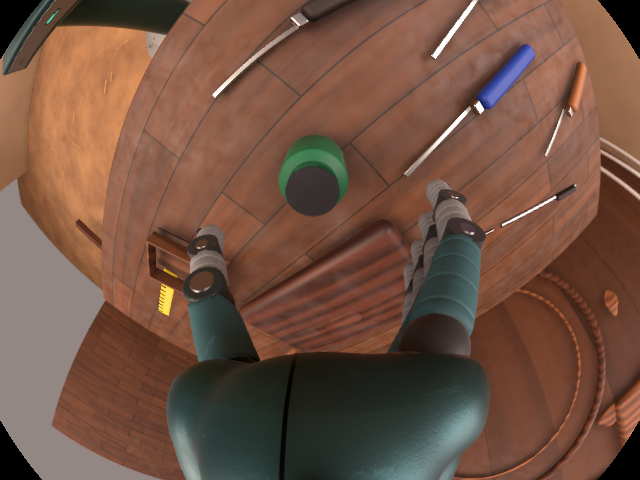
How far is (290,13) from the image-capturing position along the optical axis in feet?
0.49

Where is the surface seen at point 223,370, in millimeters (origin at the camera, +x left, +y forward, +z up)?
(22, 41, -30)

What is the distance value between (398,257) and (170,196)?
36.2cm

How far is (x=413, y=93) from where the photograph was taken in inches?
8.04

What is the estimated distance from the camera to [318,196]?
19.1 centimetres

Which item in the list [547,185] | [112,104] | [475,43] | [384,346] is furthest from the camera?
[112,104]

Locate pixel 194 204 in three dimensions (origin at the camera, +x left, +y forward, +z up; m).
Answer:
(0.190, 0.296, 0.054)

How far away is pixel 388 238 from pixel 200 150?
0.920ft

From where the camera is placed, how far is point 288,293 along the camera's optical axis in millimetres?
364

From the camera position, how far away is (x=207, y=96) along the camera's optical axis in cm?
20.4

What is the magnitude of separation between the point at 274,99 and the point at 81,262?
2969 millimetres

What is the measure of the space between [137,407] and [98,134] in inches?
68.10

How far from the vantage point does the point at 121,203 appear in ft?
0.94

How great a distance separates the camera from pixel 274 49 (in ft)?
0.58

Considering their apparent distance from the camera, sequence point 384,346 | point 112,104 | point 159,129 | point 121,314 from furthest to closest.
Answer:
1. point 121,314
2. point 112,104
3. point 384,346
4. point 159,129

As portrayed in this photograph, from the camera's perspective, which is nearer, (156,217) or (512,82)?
(512,82)

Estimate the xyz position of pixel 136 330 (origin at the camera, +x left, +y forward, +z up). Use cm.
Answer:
(130.3, 109.6, -64.2)

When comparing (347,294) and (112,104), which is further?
(112,104)

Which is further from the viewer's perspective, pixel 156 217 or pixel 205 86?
pixel 156 217

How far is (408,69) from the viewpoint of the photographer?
0.612 feet

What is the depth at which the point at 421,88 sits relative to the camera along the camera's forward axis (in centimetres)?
19.9

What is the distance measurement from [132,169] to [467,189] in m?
0.52

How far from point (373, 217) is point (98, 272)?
279.2 centimetres
